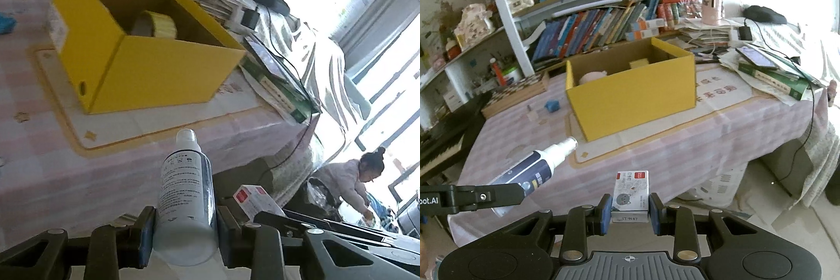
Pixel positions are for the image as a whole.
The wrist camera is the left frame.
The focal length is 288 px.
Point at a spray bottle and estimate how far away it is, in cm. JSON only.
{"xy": [186, 196], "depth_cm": 13.6}
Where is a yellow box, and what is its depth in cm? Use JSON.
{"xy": [134, 51], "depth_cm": 29.4}
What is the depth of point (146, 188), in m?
0.424
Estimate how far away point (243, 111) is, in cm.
55.9
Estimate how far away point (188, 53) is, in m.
0.352
